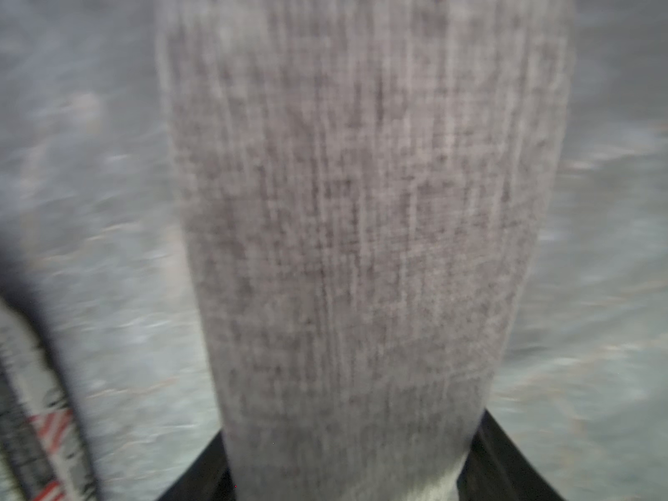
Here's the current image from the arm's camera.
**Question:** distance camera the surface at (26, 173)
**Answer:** 9.4 cm

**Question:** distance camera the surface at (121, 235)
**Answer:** 9.8 cm

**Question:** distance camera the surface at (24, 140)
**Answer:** 8.9 cm

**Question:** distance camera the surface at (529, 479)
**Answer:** 6.0 cm

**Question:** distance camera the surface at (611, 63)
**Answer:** 6.0 cm

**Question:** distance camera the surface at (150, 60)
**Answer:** 7.6 cm

